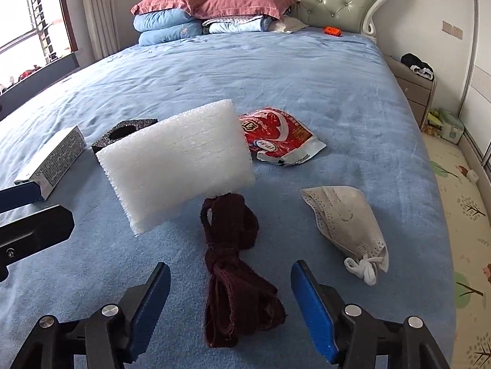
Query: Suppose an object were set at the exact midpoint of the red wrapper and the white foam block at pixel x=177, y=161. Would it show up right of the red wrapper in the image?
Result: no
Query: Judging sizes from this photo as if everything were the same distance away, would you underestimate or overestimate the size of the red wrapper relative to the used face mask?
Result: underestimate
Query: Sweeping across the image from its right edge, which of the red wrapper or the white foam block at pixel x=177, y=161 would the gripper draw level with first?
Result: the red wrapper
Query: Using top-left origin pixel coordinates, which of the used face mask or the red wrapper has the maximum vertical coordinate?
Result: the used face mask
Query: Is the claim 'the red wrapper is nearer the camera than the used face mask' false?
Result: yes
Query: Would the used face mask get closer to the centre if the camera's view shifted left?
Result: no
